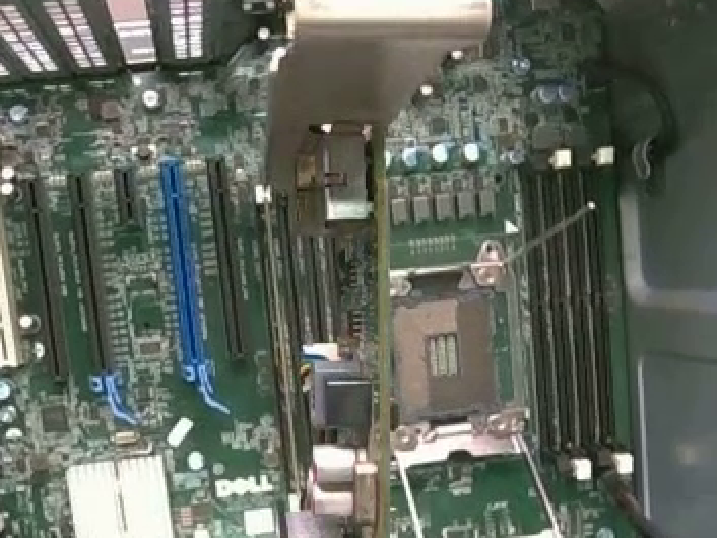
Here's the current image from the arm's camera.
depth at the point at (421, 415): 37.3 cm
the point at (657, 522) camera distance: 38.4 cm
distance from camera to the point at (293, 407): 36.1 cm
